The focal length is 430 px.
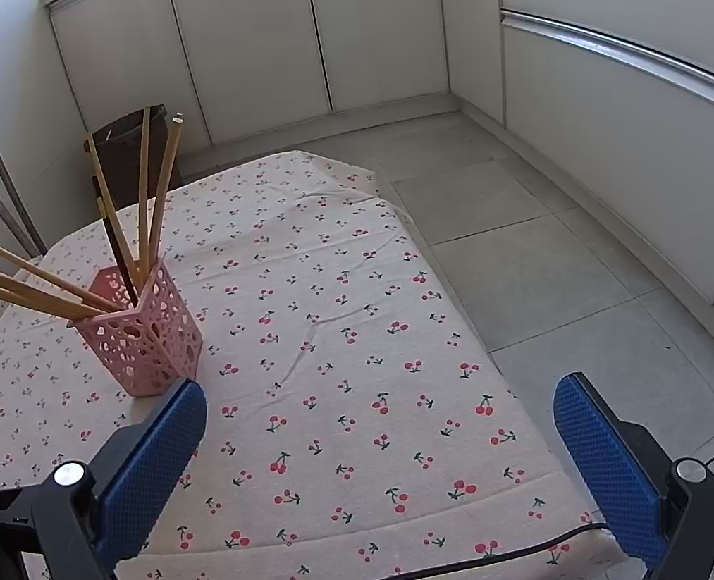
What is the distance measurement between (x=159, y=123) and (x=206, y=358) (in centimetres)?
90.9

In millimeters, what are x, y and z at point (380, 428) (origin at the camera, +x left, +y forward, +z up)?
(-16, 305, -101)

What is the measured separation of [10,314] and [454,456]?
2.109ft

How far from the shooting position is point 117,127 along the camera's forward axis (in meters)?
1.11

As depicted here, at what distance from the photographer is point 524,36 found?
79.9 cm

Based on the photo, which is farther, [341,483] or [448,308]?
[448,308]

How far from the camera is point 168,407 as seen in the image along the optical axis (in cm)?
9.2

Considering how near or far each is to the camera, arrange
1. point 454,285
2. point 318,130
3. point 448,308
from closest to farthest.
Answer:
point 448,308
point 454,285
point 318,130

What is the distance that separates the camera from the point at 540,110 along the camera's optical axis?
860 mm

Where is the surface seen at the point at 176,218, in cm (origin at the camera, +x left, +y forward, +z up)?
(26.4, 59.0, 10.0)

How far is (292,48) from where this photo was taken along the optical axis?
3.825ft

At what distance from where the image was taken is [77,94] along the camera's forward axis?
1079 millimetres

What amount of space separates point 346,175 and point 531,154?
24.52 inches

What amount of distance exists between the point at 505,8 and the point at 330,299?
86.7 cm

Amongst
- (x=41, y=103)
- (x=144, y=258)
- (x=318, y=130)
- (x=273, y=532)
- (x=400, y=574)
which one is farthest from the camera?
(x=318, y=130)

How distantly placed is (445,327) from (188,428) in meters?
0.29

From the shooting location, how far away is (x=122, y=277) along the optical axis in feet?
1.17

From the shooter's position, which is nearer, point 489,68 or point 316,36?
point 489,68

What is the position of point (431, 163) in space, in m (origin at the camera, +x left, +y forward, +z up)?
(-0.203, 1.154, 0.347)

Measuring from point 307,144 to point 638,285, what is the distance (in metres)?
1.09

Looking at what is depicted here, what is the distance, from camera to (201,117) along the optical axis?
1.24 meters

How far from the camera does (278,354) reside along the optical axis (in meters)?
0.38
